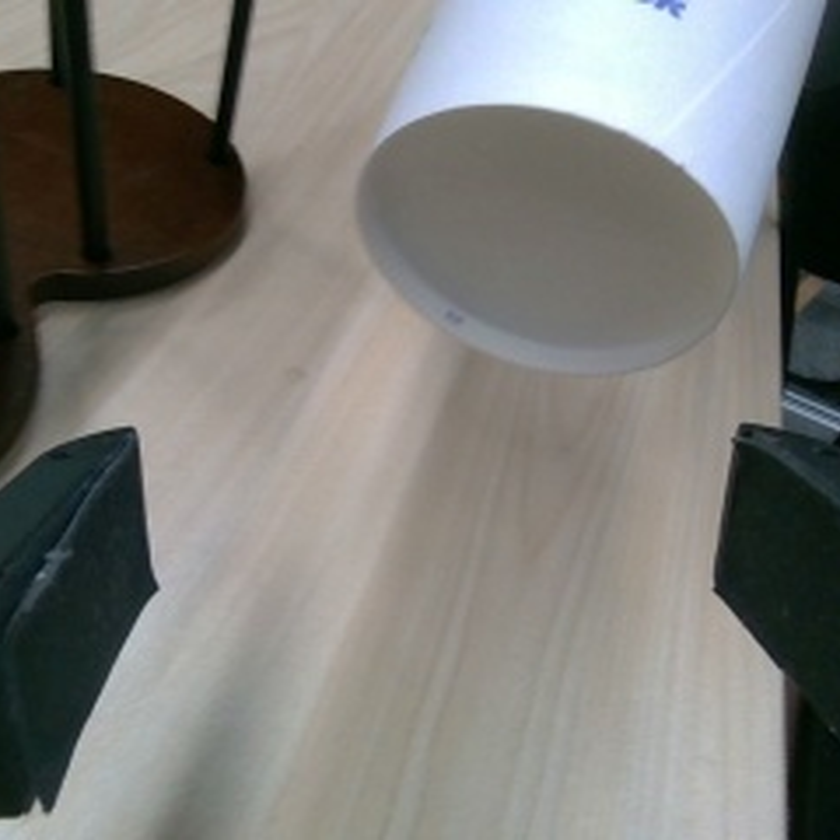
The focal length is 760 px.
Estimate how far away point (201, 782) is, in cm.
14.7
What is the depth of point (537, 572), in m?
0.196
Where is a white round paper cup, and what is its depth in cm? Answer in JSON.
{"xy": [575, 159], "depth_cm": 9.3}
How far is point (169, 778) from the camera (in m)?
0.146
